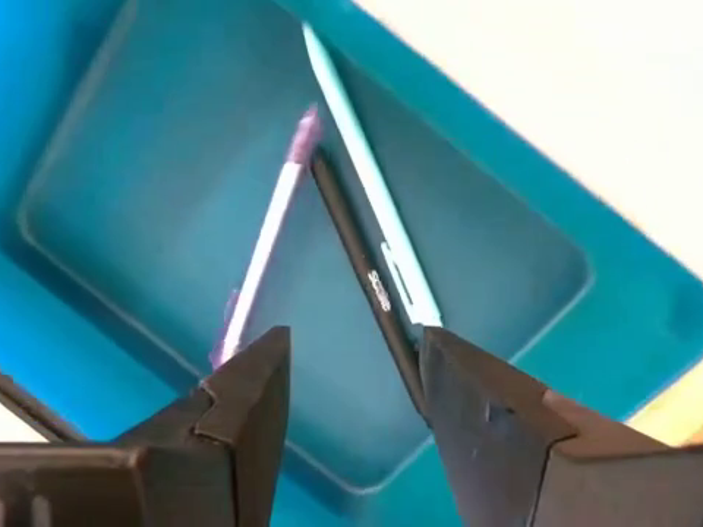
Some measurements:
From the wrist camera view, is the dark blue bin seen at 69,161 on the gripper's left side?
1: No
2: Yes
Answer:
2: Yes
Going 320 millimetres along the direction the fingers point: short of the dark blue bin seen at 69,161 still?
1: Yes
2: No
Answer:
2: No
For the gripper to line up with the dark blue bin seen at 69,161, what vertical move in the gripper's frame is needed?
1: up: 25 millimetres
2: down: 25 millimetres
Answer:
1: up: 25 millimetres
